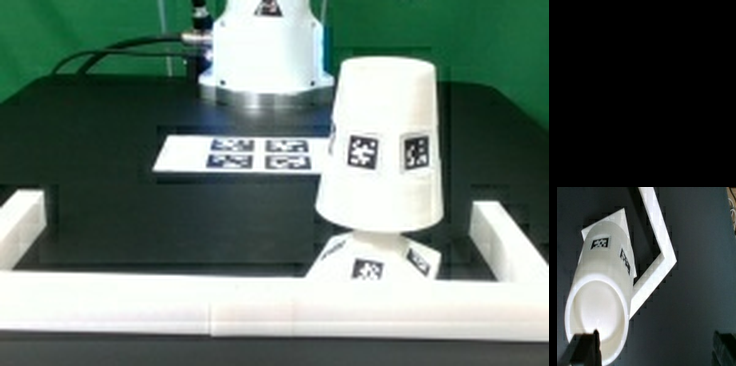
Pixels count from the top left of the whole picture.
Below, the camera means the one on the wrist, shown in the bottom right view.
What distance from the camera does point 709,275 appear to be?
32.4 centimetres

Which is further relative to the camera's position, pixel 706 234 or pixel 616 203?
pixel 706 234

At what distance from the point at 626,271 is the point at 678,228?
17.6 cm

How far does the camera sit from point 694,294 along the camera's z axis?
326 mm

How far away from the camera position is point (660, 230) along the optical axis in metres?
0.25

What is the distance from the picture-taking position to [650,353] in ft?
1.10

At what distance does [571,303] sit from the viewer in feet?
0.39

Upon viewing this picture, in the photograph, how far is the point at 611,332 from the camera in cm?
13.9

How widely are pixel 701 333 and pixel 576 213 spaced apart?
34.6 cm

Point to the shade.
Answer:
[605,283]

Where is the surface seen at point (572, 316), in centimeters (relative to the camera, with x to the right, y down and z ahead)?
(-7.4, 2.3, 12.5)

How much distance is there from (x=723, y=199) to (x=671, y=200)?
126 millimetres

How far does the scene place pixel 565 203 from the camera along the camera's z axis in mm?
236

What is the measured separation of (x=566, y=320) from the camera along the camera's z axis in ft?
0.39

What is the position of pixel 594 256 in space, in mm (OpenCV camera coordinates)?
(-56, -11, 133)

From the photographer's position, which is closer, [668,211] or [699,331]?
[668,211]

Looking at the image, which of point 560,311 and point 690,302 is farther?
point 690,302
